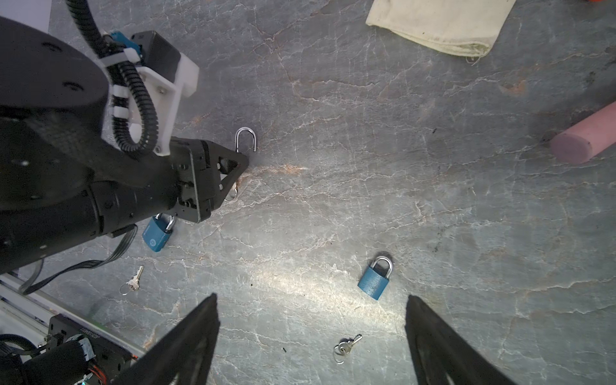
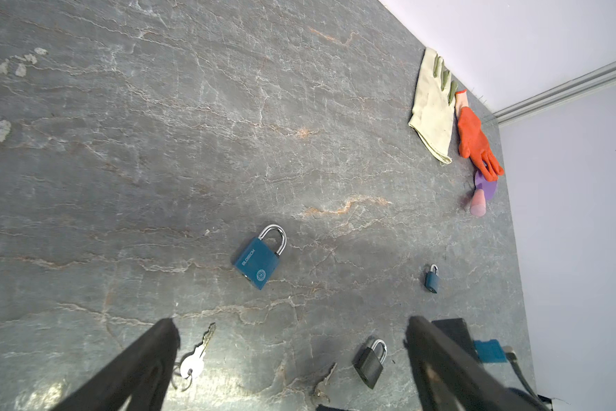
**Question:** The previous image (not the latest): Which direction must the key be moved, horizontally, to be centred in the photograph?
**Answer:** Right.

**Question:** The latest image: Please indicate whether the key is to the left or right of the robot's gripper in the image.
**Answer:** Left.

